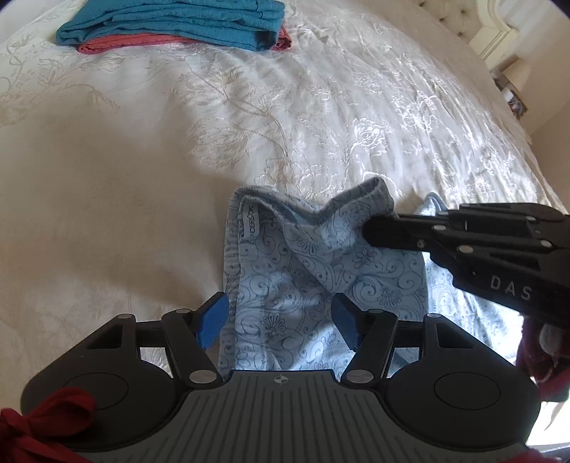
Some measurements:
Input: Of the two, the surface at 146,296 and the surface at 155,325, which one is farther back?
Output: The surface at 146,296
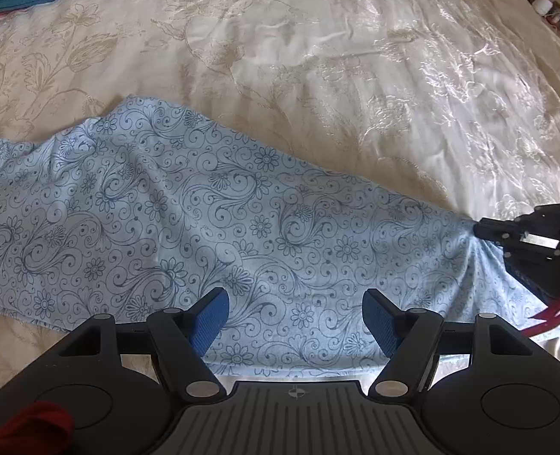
Input: Of the two, the surface at 201,22 and the surface at 446,268, which one is farther back?
Output: The surface at 201,22
